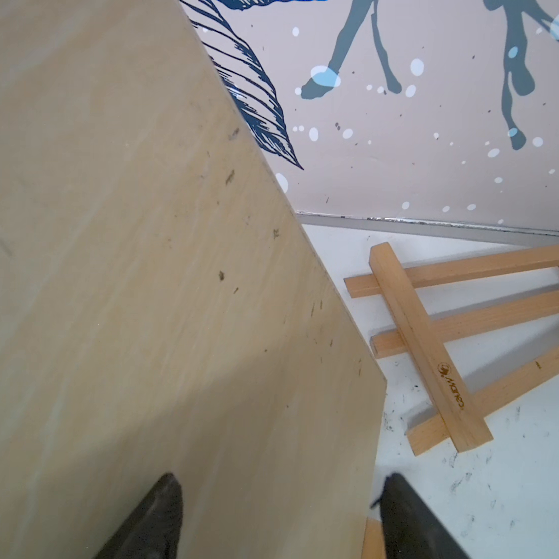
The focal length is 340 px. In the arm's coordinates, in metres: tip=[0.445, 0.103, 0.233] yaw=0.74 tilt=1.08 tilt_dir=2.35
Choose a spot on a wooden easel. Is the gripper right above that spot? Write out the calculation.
Wooden easel: at (419, 336)
Spot straight below the gripper: (303, 532)
Offset right in the picture ~ 0.107 m
Offset up in the picture ~ 0.135 m
Picture right, in the arm's axes = (cos(yaw), sin(yaw)) = (cos(0.74), sin(0.74)) = (0.738, 0.674)
Picture up, in the arm's axes = (-sin(yaw), cos(yaw)) = (-0.674, 0.738)
Move = offset right * picture right + offset up * picture up = 0.107 * (0.738, 0.674) + 0.135 * (-0.674, 0.738) = (-0.012, 0.172) m
Target = tip + move = (0.445, 0.103) + (-0.012, 0.172) = (0.433, 0.275) m
Distance to move = sqrt((-0.012)**2 + 0.172**2) = 0.172 m
Lined up (within 0.02 m)? 0.172 >= 0.02, so no
